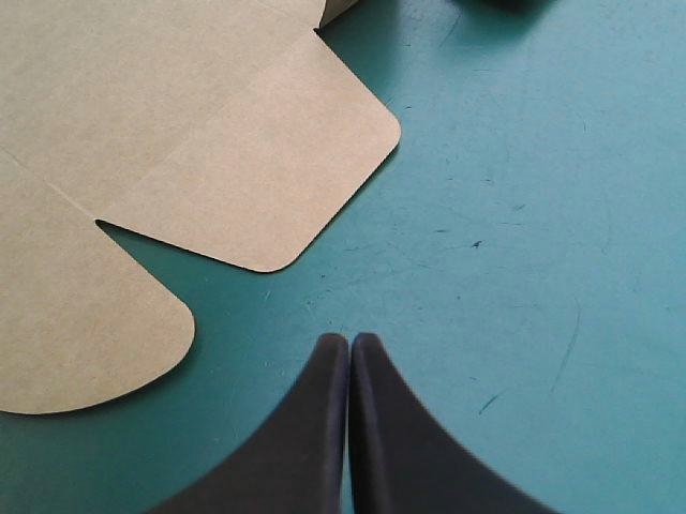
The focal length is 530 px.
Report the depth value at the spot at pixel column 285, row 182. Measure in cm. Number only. 28.3
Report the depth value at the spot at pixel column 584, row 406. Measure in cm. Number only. 22.5
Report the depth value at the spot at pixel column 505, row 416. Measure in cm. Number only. 22.4
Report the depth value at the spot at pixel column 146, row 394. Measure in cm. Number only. 23.1
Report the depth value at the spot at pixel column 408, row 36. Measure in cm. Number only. 35.0
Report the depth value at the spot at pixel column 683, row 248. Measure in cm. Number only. 26.3
